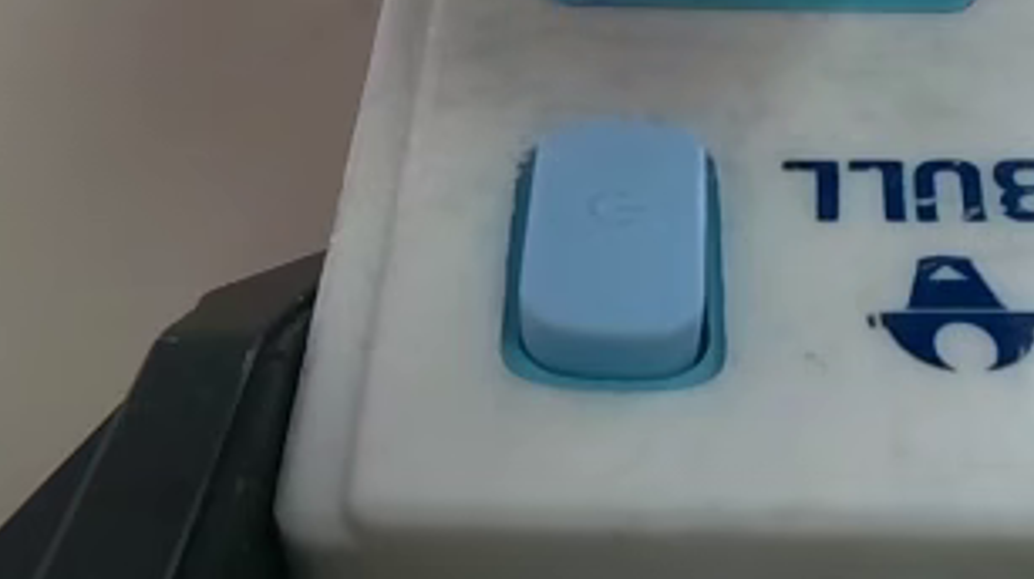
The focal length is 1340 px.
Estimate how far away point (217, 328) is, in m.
0.08
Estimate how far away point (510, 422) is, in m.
0.07
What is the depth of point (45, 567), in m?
0.06
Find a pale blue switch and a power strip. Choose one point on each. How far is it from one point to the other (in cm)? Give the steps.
Pale blue switch: pixel (618, 207), depth ≈ 7.9 cm
Power strip: pixel (968, 466), depth ≈ 7.3 cm
Gap across the image ≈ 2.4 cm
Depth gap = 7.9 - 7.3 = 0.6 cm
Total distance = √(gap across the image² + depth gap²) = √(2.4² + 0.6²) = 2.5 cm
